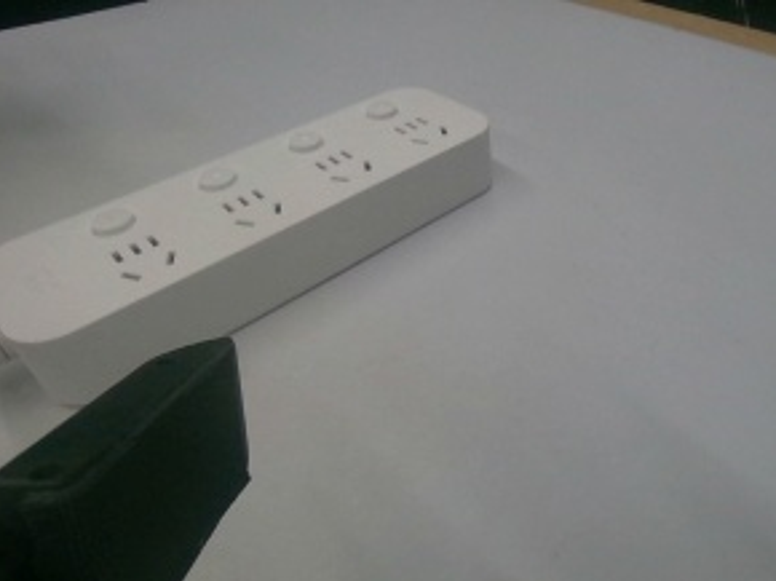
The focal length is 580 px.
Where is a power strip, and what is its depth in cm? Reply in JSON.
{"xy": [153, 274], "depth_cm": 19.4}
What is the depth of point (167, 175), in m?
0.31
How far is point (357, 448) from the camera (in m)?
0.18
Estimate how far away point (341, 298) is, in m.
0.23
